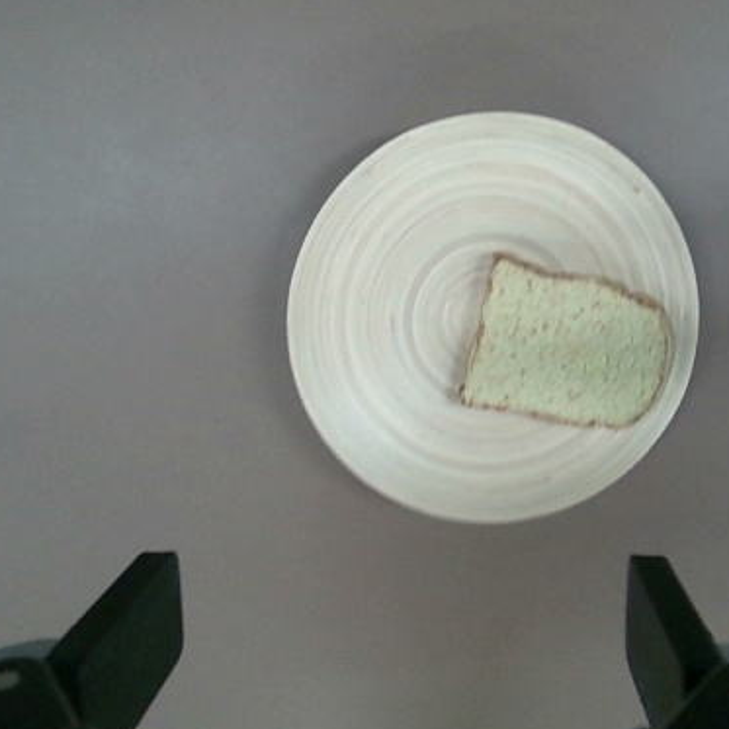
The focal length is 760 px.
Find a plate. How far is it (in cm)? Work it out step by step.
Position in the image: (387, 286)
Endpoints: (288, 318), (698, 318)
Apparent size = 698 - 288 = 410 px
Physical size ≈ 30.7 cm
Depth = focal length · physical size / apparent size = 760 · 30.7 / 410 = 56.9 cm
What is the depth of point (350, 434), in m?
0.573
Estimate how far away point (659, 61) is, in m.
0.576
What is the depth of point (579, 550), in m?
0.629
